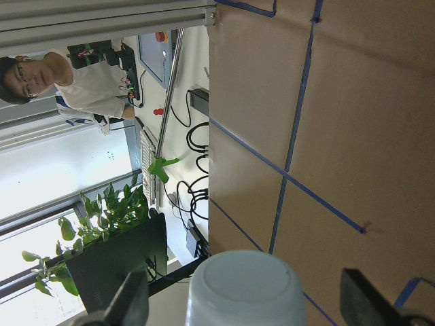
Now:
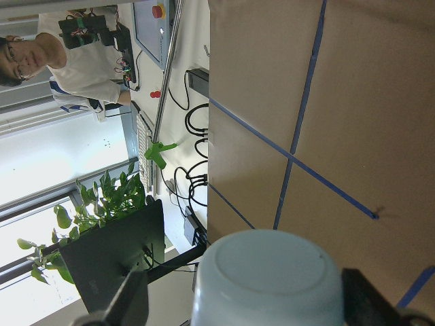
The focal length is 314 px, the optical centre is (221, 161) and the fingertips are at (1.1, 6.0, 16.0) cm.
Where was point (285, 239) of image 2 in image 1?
[260, 259]
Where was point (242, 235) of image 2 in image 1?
[226, 255]
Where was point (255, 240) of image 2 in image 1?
[237, 259]
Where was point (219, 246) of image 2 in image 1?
[207, 264]
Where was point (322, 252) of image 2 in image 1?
[289, 269]
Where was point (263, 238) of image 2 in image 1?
[243, 258]
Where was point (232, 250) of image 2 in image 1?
[217, 267]
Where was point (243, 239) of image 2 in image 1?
[227, 258]
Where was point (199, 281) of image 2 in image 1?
[190, 293]
